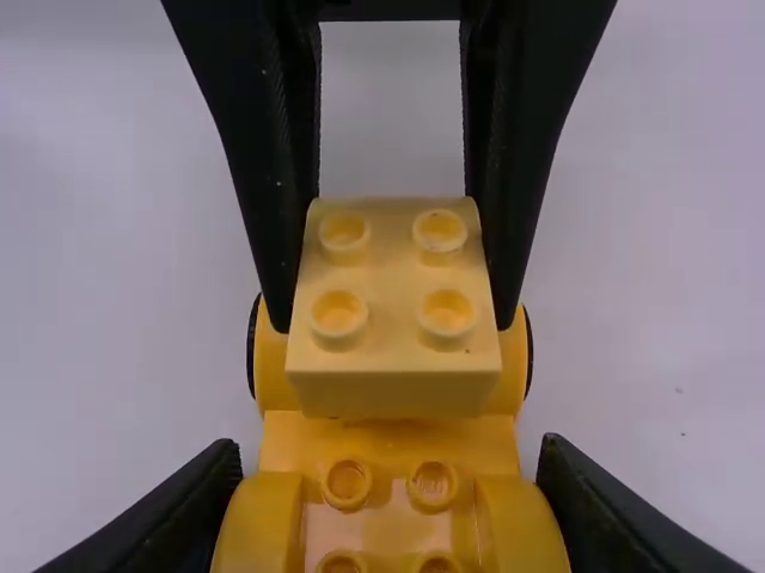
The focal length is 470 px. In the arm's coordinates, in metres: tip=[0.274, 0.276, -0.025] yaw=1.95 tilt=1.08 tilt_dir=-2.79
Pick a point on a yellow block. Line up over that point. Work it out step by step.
Yellow block: pixel (395, 339)
Going straight down, the gripper lands at: (387, 463)
Error right in the picture ≈ -0.001 m
Error up in the picture ≈ 0.009 m
Picture right, in the arm's axes = (cos(yaw), sin(yaw)) = (cos(1.95), sin(1.95)) = (-0.370, 0.929)
Picture up, in the arm's axes = (-sin(yaw), cos(yaw)) = (-0.929, -0.370)
Move = error right * picture right + error up * picture up = -0.001 * (-0.370, 0.929) + 0.009 * (-0.929, -0.370) = (-0.008, -0.004) m
Target = tip + move = (0.274, 0.276) + (-0.008, -0.004) = (0.266, 0.272) m
Length of the move = sqrt((-0.008)^2 + (-0.004)^2) = 0.009 m
Already lined up (within 0.02 m)? 0.009 < 0.02, so yes
